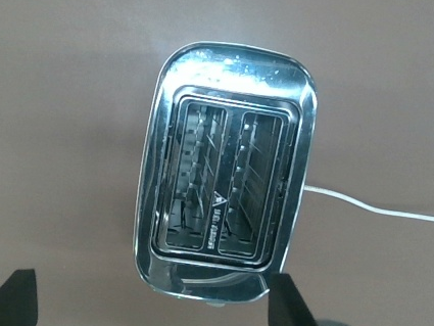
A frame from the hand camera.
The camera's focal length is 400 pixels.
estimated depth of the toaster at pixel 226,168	371 mm
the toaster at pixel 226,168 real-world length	248 mm
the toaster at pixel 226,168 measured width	155 mm
